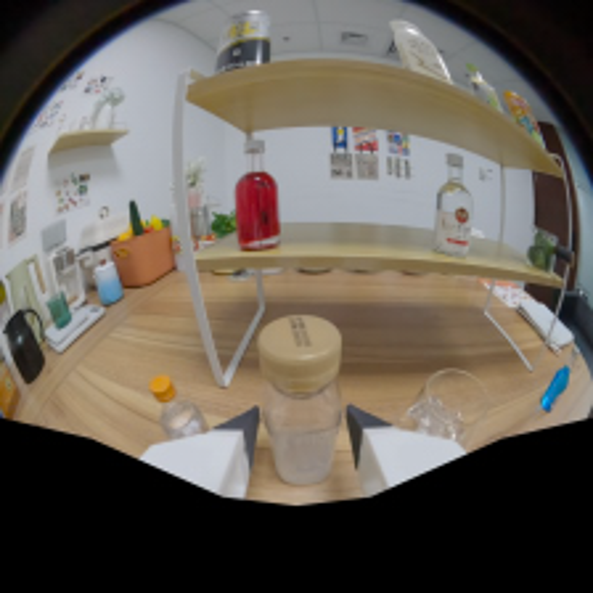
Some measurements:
Suppose the tan lid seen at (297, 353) and the white bottle seen at (454, 221) traded spots. Would the tan lid then be nearer the camera than the white bottle seen at (454, 221)?
1. yes 2. no
=> 2
Which side of the white bottle seen at (454, 221), right or left in the camera view, faces away from the tan lid?
1. right 2. left
=> 1
If the robot must leave behind whichever item appears nearer the top of the photo, which of the tan lid or the white bottle seen at (454, 221) does it take?
1. the white bottle 2. the tan lid
=> 2
From the camera's viewpoint, should the tan lid be moved left or right to close the sideways gap to the white bottle seen at (454, 221)?
1. right 2. left
=> 1
In a horizontally flipped copy of this image, which side of the red bottle seen at (255, 191) would the orange cap seen at (162, 385) be on, left or right?
1. left 2. right
=> 2
Pushing a blind up over this picture from the bottom, which disappears first: the red bottle seen at (255, 191) or the orange cap seen at (162, 385)?
1. the orange cap 2. the red bottle
=> 1
